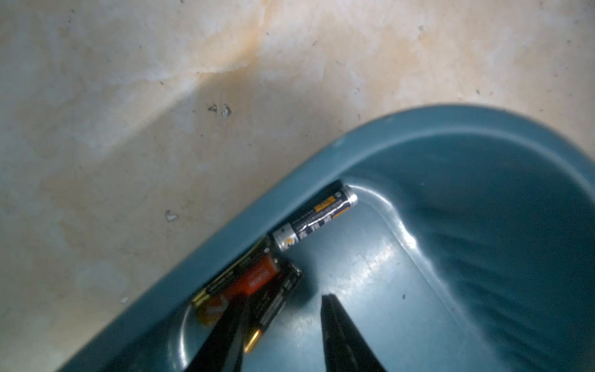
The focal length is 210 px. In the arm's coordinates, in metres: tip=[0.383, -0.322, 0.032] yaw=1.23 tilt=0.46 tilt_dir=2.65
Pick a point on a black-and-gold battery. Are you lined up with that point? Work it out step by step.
Black-and-gold battery: at (276, 303)
Going straight down, the gripper lands at: (290, 297)
Error right in the picture ~ -0.007 m
Error up in the picture ~ -0.001 m
Picture right, in the arm's axes = (cos(yaw), sin(yaw)) = (cos(1.23), sin(1.23)) = (0.334, 0.942)
Picture up, in the arm's axes = (-sin(yaw), cos(yaw)) = (-0.942, 0.334)
Move = error right * picture right + error up * picture up = -0.007 * (0.334, 0.942) + (-0.001) * (-0.942, 0.334) = (-0.001, -0.007) m
New position = tip + move = (0.383, -0.322) + (-0.001, -0.007) = (0.382, -0.329) m
Distance to move = sqrt((-0.001)**2 + (-0.007)**2) = 0.007 m
Lined up (within 0.02 m)? 0.007 < 0.02, so yes
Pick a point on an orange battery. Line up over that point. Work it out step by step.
Orange battery: at (257, 279)
Going straight down, the gripper lands at: (290, 297)
Error right in the picture ~ -0.016 m
Error up in the picture ~ 0.009 m
Picture right, in the arm's axes = (cos(yaw), sin(yaw)) = (cos(1.23), sin(1.23)) = (0.334, 0.942)
Picture up, in the arm's axes = (-sin(yaw), cos(yaw)) = (-0.942, 0.334)
Move = error right * picture right + error up * picture up = -0.016 * (0.334, 0.942) + 0.009 * (-0.942, 0.334) = (-0.014, -0.012) m
New position = tip + move = (0.383, -0.322) + (-0.014, -0.012) = (0.369, -0.334) m
Distance to move = sqrt((-0.014)**2 + (-0.012)**2) = 0.018 m
Lined up to begin with (within 0.02 m)? 0.018 < 0.02, so yes
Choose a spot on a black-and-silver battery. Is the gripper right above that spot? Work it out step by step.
Black-and-silver battery: at (313, 219)
Going straight down, the gripper lands at: (290, 297)
Error right in the picture ~ 0.011 m
Error up in the picture ~ 0.036 m
Picture right, in the arm's axes = (cos(yaw), sin(yaw)) = (cos(1.23), sin(1.23)) = (0.334, 0.942)
Picture up, in the arm's axes = (-sin(yaw), cos(yaw)) = (-0.942, 0.334)
Move = error right * picture right + error up * picture up = 0.011 * (0.334, 0.942) + 0.036 * (-0.942, 0.334) = (-0.030, 0.022) m
New position = tip + move = (0.383, -0.322) + (-0.030, 0.022) = (0.353, -0.300) m
Distance to move = sqrt((-0.030)**2 + 0.022**2) = 0.037 m
Lined up (within 0.02 m)? 0.037 >= 0.02, so no
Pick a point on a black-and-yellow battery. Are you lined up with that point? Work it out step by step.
Black-and-yellow battery: at (222, 283)
Going straight down, the gripper lands at: (290, 297)
Error right in the picture ~ -0.032 m
Error up in the picture ~ 0.008 m
Picture right, in the arm's axes = (cos(yaw), sin(yaw)) = (cos(1.23), sin(1.23)) = (0.334, 0.942)
Picture up, in the arm's axes = (-sin(yaw), cos(yaw)) = (-0.942, 0.334)
Move = error right * picture right + error up * picture up = -0.032 * (0.334, 0.942) + 0.008 * (-0.942, 0.334) = (-0.018, -0.027) m
New position = tip + move = (0.383, -0.322) + (-0.018, -0.027) = (0.365, -0.349) m
Distance to move = sqrt((-0.018)**2 + (-0.027)**2) = 0.032 m
Lined up (within 0.02 m)? 0.032 >= 0.02, so no
